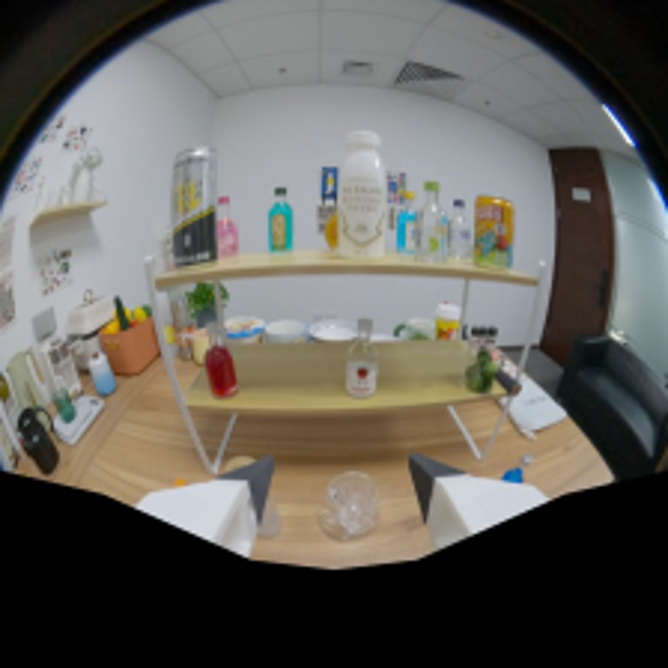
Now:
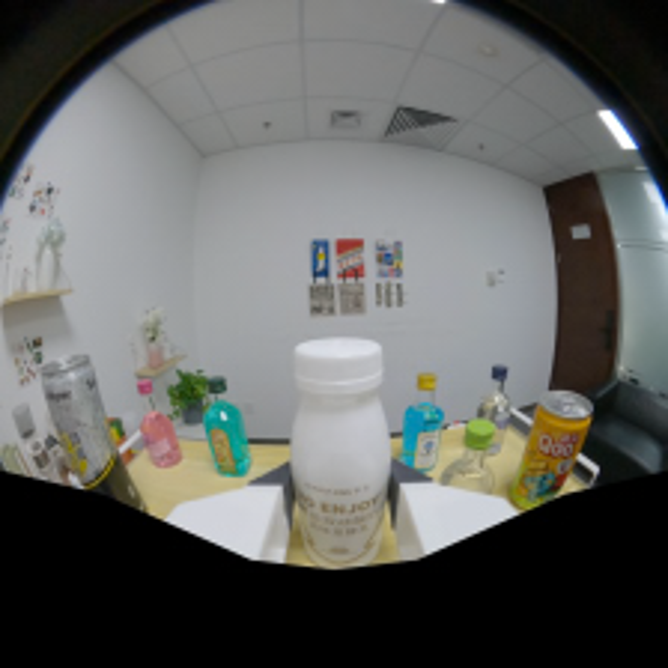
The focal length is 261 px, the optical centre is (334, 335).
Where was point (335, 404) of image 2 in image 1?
[362, 146]
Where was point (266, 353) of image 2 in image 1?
hidden
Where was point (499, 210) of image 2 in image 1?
[502, 159]
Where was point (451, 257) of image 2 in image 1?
[453, 193]
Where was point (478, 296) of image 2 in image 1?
hidden
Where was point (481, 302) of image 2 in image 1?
hidden
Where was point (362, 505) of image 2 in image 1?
[374, 190]
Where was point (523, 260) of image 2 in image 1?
[522, 207]
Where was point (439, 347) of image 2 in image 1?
hidden
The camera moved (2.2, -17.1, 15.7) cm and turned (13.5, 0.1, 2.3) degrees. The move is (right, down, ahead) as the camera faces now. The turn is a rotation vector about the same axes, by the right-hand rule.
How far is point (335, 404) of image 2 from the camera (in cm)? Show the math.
In image 1: (362, 146)
Lens distortion: too large to triangulate
Depth by eye ≈ 10.3 cm
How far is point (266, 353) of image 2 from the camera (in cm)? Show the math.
In image 1: hidden, so can't triangulate
Depth by eye ≈ 194.9 cm
